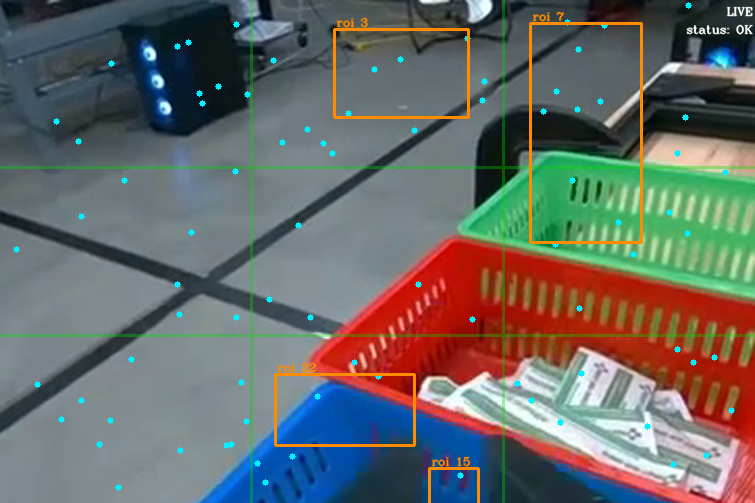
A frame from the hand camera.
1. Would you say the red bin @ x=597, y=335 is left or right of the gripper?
I'd say right.
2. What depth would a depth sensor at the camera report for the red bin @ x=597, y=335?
It's about 294 mm away.
